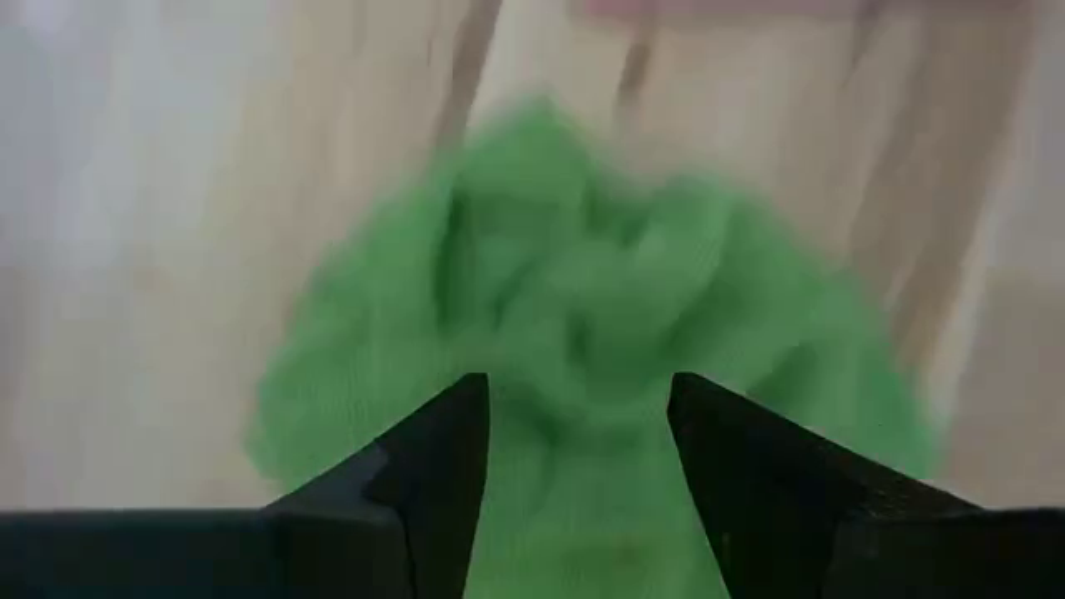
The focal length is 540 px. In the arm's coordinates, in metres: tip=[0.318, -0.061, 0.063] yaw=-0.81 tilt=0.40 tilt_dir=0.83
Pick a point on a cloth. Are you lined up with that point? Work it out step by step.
Cloth: pixel (583, 300)
Where the gripper would land: (574, 375)
Error right in the image ≈ 0.003 m
Error up in the image ≈ 0.025 m
Image right, in the arm's axes = (cos(yaw), sin(yaw)) = (cos(-0.81), sin(-0.81)) = (0.689, -0.724)
Image up, in the arm's axes = (-sin(yaw), cos(yaw)) = (0.724, 0.689)
Move = error right × image right + error up × image up = 0.003 × (0.689, -0.724) + 0.025 × (0.724, 0.689) = (0.020, 0.015) m
New position = tip + move = (0.318, -0.061) + (0.020, 0.015) = (0.338, -0.046) m
Length of the move = √(0.020² + 0.015²) = 0.025 m
Lined up (within 0.02 m)? 0.025 ≥ 0.02, so no
